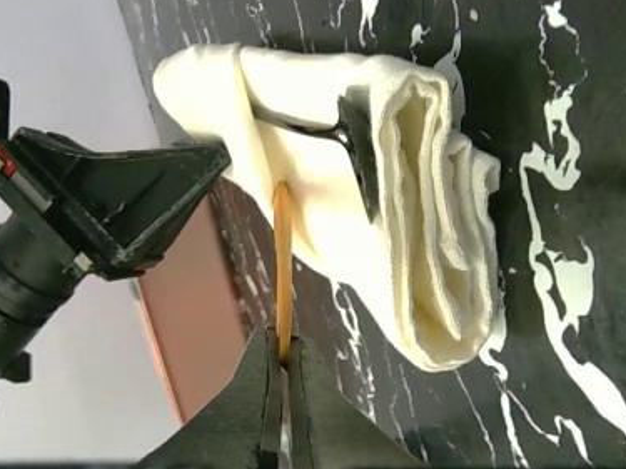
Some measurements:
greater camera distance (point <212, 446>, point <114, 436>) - point <114, 436>
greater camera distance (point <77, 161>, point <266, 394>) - point <77, 161>
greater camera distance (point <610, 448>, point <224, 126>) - point <224, 126>
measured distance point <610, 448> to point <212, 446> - 0.12 meters
